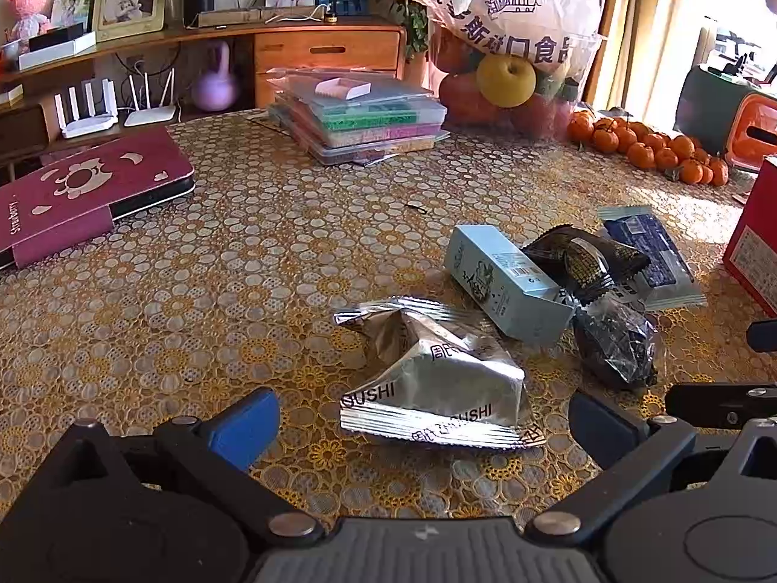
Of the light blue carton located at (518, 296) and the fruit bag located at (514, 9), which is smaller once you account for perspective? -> light blue carton
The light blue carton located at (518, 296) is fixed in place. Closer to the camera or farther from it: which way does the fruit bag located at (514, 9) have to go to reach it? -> closer
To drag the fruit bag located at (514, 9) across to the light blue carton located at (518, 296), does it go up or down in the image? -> down
